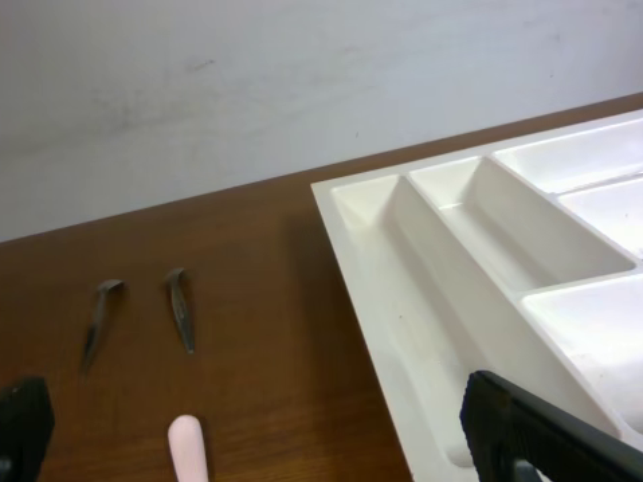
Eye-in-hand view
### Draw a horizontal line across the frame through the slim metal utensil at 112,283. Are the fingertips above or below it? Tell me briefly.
The fingertips appear below the slim metal utensil at 112,283 in the frame.

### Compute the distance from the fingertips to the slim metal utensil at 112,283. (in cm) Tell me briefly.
My estimate: 40.5 cm.

